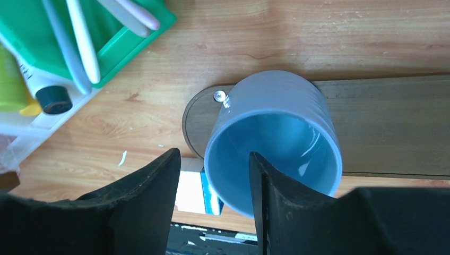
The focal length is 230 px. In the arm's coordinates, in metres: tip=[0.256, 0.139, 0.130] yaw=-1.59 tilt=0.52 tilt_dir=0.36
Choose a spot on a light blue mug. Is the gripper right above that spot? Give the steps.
Light blue mug: at (274, 121)
Going straight down, the gripper lands at: (215, 149)
Offset right in the image ~ 0.038 m
Offset up in the image ~ -0.011 m, after correcting for the viewing angle (in raw pixels, the point is above the landing spot)
Image right, in the arm's axes = (cos(yaw), sin(yaw)) = (cos(-1.59), sin(-1.59)) = (-0.019, -1.000)
Image up, in the arm's axes = (-sin(yaw), cos(yaw)) = (1.000, -0.019)
Move = offset right * image right + offset up * image up = 0.038 * (-0.019, -1.000) + (-0.011) * (1.000, -0.019) = (-0.012, -0.038) m
New position = tip + move = (0.256, 0.139) + (-0.012, -0.038) = (0.244, 0.101) m
Distance to move = sqrt((-0.012)**2 + (-0.038)**2) = 0.040 m
Lined up (within 0.02 m)? 0.040 >= 0.02, so no
